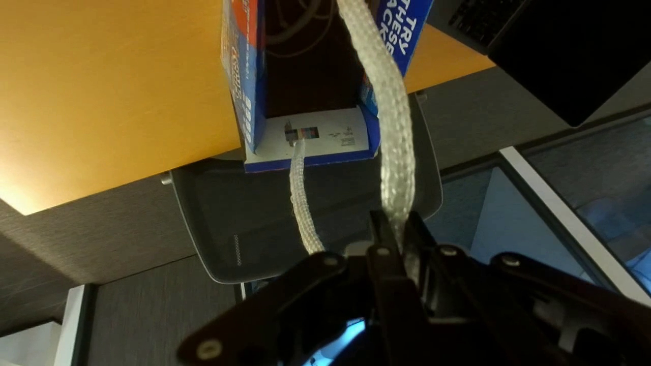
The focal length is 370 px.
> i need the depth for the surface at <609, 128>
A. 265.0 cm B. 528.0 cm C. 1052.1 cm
A
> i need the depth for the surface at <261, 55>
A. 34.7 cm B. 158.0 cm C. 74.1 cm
A
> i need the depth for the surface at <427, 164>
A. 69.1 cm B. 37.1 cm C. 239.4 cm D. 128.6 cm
A
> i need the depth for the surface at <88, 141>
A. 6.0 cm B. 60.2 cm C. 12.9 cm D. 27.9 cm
B
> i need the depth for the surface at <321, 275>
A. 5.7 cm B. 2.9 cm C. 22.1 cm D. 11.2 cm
D
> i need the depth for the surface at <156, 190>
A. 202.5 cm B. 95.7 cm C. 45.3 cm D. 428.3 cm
A
